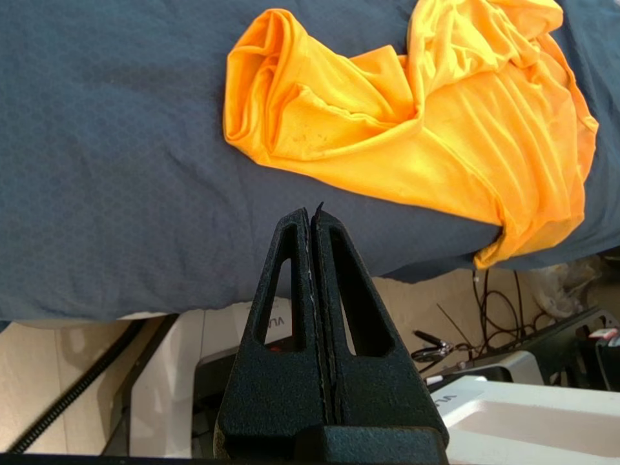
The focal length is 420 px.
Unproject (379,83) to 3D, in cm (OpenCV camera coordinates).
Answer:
(6.3, -13.7, 39.6)

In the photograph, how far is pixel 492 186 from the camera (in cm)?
48.7

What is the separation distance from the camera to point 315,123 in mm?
349

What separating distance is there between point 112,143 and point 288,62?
14.0 centimetres

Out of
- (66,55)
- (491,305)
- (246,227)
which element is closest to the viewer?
(66,55)

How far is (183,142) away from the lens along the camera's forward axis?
30.5cm

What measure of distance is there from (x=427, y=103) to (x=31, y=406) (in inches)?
30.98

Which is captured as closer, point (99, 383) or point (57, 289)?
point (57, 289)

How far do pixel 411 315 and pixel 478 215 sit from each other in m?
0.780

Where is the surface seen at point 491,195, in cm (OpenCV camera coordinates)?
(20.2, -4.1, 49.1)

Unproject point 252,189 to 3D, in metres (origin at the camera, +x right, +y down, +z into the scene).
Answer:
(-0.047, -0.035, 0.340)

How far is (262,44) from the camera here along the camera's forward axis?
31.9 centimetres

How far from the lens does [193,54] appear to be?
12.39 inches

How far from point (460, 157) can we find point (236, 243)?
0.857 feet

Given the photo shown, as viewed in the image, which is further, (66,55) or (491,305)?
(491,305)

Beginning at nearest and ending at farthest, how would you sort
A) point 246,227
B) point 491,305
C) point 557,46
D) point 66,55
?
point 66,55, point 246,227, point 557,46, point 491,305

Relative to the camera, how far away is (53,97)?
0.258m

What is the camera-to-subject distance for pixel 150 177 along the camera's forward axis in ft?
0.968

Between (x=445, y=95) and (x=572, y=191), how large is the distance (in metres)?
0.240

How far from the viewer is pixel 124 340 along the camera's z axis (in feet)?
2.546

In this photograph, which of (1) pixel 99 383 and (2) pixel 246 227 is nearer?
(2) pixel 246 227

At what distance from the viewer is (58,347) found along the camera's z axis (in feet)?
2.388

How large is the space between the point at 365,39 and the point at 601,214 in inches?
17.86
